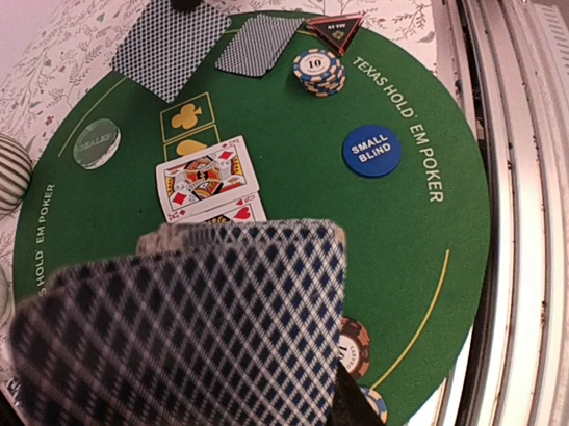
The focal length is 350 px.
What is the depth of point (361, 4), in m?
0.357
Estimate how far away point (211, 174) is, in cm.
30.0
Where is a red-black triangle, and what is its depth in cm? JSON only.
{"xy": [336, 30], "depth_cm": 33.7}
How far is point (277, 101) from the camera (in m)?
0.323
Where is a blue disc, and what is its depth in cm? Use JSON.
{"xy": [371, 149], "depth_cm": 27.2}
